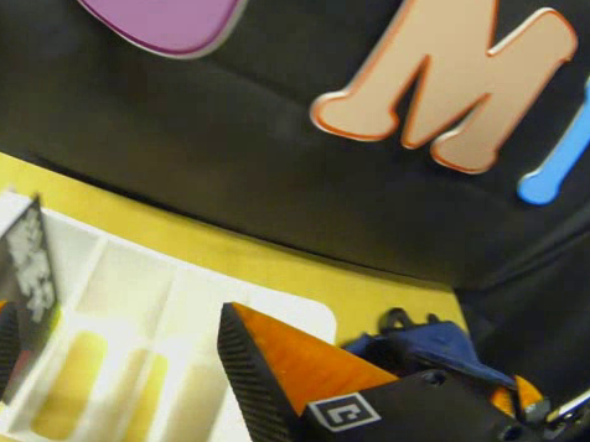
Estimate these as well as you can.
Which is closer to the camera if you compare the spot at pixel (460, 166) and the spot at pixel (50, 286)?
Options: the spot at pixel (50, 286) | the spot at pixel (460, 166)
the spot at pixel (50, 286)
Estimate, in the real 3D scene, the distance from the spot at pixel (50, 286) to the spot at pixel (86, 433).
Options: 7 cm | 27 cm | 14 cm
27 cm
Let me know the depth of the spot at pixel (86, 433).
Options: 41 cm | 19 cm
41 cm
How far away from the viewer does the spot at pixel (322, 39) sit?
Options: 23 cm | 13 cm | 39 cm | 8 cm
39 cm
